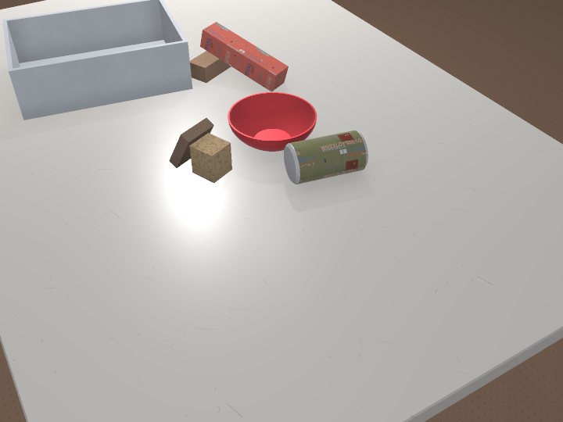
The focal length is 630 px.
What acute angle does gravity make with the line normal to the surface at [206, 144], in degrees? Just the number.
0
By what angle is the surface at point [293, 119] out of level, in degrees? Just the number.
42
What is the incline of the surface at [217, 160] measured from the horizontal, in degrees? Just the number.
90
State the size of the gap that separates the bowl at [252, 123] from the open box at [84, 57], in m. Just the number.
0.159
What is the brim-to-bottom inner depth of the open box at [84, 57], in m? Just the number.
0.092
